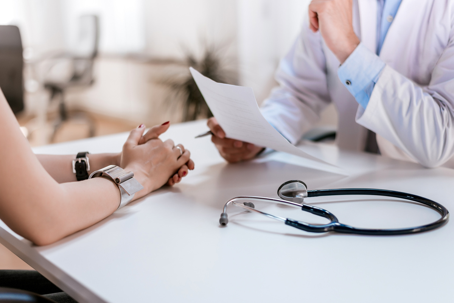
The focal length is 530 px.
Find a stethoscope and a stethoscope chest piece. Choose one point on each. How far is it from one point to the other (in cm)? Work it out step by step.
Stethoscope: at (301, 193), depth ≈ 79.9 cm
Stethoscope chest piece: at (293, 191), depth ≈ 79.8 cm
Offset across the image ≈ 1.2 cm
Depth offset = 79.9 − 79.8 = 0.1 cm
Total distance = √(offset across the image² + depth offset²) = √(1.2² + 0.1²) = 1.2 cm
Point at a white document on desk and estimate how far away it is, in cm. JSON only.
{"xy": [243, 116], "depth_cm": 86.9}
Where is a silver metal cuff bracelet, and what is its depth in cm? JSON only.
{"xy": [120, 181], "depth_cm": 78.1}
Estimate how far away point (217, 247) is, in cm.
67.5
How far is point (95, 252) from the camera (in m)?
0.676
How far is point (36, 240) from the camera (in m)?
0.686
